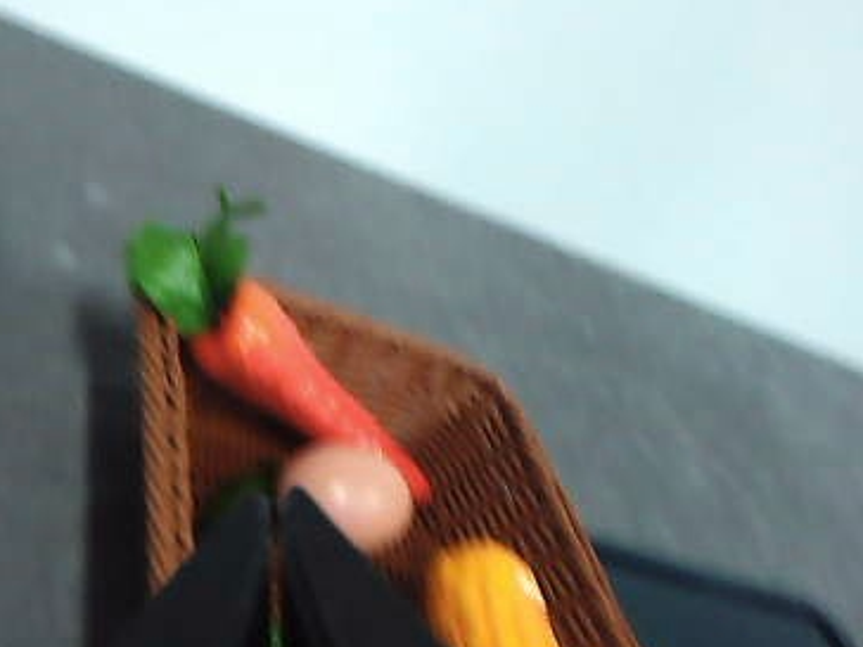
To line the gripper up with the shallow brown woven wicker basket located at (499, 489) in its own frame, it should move 10 cm to the right and 20 cm down.
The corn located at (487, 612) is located 29 cm from the end effector's fingertips.
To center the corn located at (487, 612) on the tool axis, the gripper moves 7 cm to the right and 18 cm down.
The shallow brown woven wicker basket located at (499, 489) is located 38 cm from the end effector's fingertips.
